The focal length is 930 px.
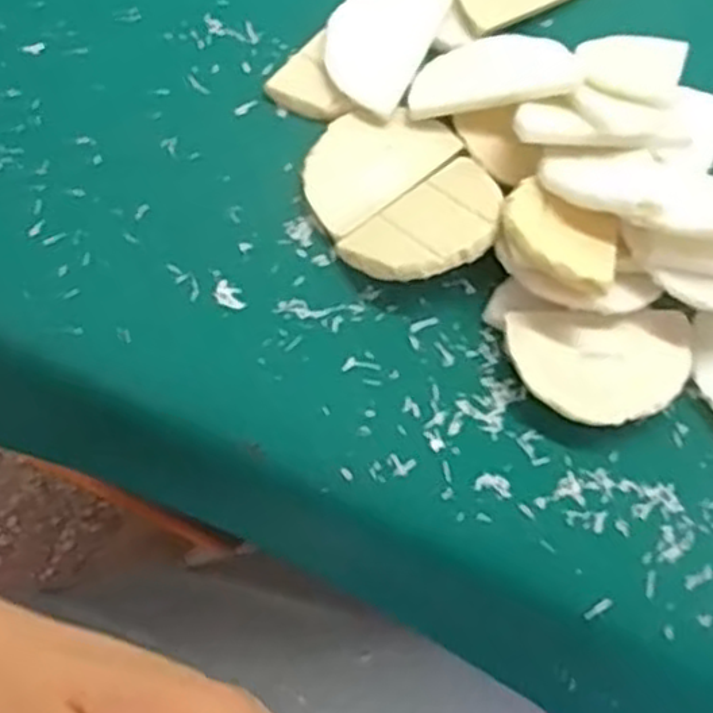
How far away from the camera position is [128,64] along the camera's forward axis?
39.5 cm

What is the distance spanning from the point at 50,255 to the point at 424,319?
14.8 centimetres

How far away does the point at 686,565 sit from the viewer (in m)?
0.340

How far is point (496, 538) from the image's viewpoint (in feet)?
1.109

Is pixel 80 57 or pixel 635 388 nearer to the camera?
pixel 635 388

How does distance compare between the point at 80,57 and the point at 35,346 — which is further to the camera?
the point at 80,57

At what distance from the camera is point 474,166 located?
38.3 cm

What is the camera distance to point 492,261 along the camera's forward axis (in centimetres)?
37.6

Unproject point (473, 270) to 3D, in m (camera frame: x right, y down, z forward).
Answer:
(0.047, -0.034, 0.374)

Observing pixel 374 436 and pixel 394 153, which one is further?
pixel 394 153

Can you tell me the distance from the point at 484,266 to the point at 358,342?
0.061 meters

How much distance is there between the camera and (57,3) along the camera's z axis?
404mm

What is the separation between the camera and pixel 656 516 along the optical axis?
1.131 feet

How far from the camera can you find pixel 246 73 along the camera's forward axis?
0.399 m

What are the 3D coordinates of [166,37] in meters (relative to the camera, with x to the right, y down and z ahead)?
(-0.084, -0.142, 0.402)

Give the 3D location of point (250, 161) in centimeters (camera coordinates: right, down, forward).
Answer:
(-4.4, -8.1, 38.3)

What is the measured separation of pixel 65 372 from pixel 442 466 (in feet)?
0.477

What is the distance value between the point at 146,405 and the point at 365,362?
3.31 inches

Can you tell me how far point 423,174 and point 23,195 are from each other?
6.43 inches

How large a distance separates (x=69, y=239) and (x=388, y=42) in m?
0.160

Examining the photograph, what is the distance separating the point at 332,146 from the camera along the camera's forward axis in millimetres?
384
